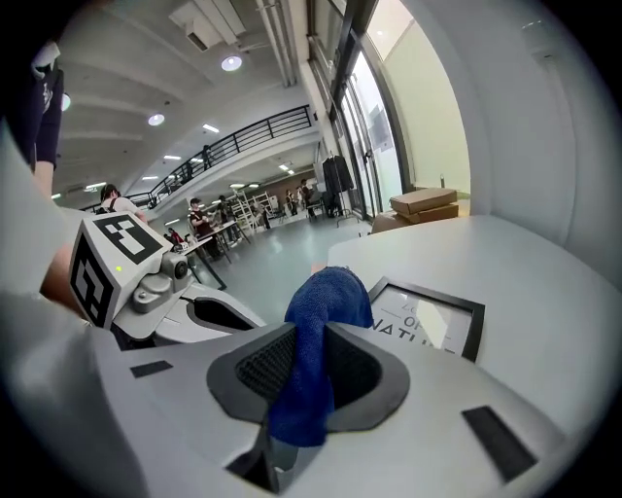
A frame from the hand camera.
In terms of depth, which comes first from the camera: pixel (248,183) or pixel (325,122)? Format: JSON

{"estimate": "pixel (325,122)"}

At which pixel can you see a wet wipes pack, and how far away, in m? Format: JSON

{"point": null, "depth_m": null}

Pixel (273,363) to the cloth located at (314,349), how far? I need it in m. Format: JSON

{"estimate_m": 0.03}

